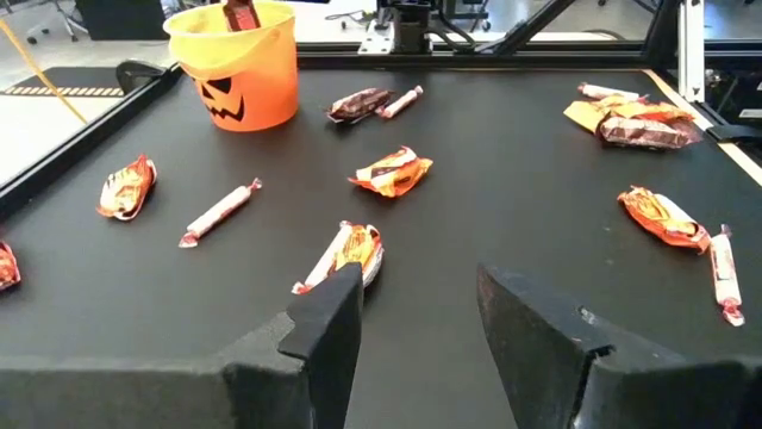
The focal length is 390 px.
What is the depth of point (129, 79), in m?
0.57
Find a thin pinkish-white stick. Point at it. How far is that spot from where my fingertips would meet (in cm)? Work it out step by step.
Where the fingertips would meet: pixel (419, 285), depth ≈ 11.0 cm
Thin pinkish-white stick: pixel (223, 211), depth ≈ 34.3 cm
Forward = object depth - fingertip depth = 34.3 - 11.0 = 23.3 cm
Right of the fingertips ≈ -15.3 cm
Down from the fingertips ≈ -2.5 cm
Total distance = √(forward² + right² + down²) = √(23.3² + (-15.3)² + (-2.5)²) = 28.0 cm
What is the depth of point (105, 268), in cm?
30.8
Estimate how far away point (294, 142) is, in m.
0.44
